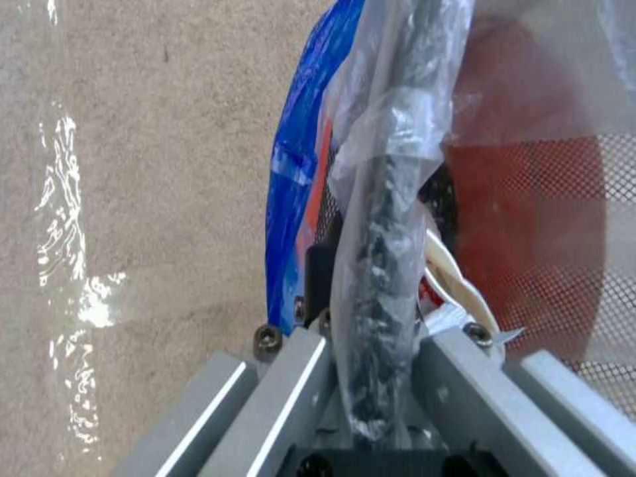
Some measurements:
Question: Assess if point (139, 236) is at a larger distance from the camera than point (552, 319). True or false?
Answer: True.

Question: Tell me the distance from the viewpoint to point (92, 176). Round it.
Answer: 35 cm.

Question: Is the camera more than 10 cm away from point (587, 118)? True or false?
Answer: True.

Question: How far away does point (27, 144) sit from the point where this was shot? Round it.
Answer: 33 cm.

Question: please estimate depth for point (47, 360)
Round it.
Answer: 33 cm.

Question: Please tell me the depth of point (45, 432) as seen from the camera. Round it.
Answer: 33 cm.

